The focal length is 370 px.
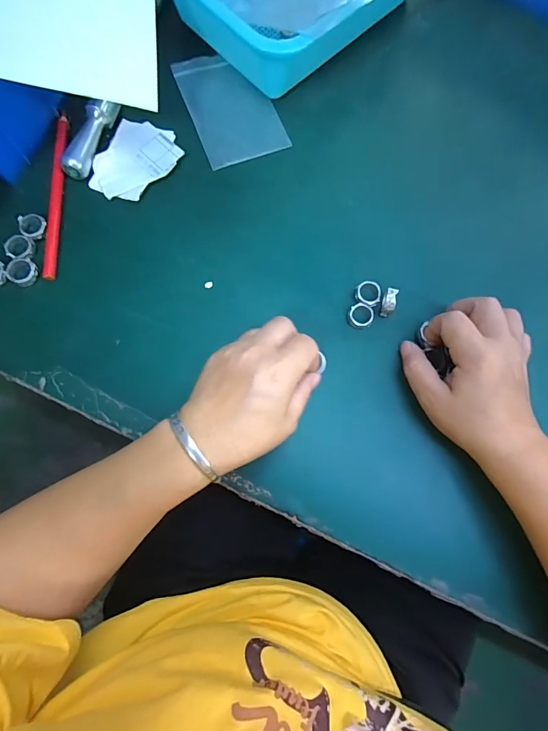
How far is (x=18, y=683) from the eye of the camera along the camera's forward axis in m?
0.178

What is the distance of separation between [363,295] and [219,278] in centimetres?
12.6

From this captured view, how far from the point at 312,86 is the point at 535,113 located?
22.4cm

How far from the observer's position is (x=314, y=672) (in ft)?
0.704

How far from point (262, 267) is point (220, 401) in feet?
0.451

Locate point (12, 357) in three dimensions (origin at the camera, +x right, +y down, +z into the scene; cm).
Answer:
(-21.0, -0.6, 29.8)

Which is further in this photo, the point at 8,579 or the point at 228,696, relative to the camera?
the point at 8,579

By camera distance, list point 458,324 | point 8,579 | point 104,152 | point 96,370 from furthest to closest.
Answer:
point 104,152 > point 96,370 > point 458,324 > point 8,579

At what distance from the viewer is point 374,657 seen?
1.088ft

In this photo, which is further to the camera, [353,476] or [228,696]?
[353,476]

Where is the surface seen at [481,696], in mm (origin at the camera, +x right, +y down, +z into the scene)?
(488, 778, 875)

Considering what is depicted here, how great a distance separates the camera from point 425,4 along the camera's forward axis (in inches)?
15.57

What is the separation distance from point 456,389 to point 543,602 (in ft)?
0.582

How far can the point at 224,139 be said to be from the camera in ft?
1.149

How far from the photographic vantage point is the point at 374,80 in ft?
1.213

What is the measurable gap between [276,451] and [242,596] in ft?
0.489

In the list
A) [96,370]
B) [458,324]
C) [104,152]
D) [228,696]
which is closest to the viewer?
[228,696]

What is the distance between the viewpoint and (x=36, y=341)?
0.302 meters

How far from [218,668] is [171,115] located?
429mm

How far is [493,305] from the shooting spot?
0.919 feet

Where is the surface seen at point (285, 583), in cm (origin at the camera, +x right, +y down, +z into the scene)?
(1.1, 20.6, 35.2)

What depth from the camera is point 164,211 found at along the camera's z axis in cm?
33.2

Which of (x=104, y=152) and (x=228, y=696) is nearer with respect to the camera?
(x=228, y=696)
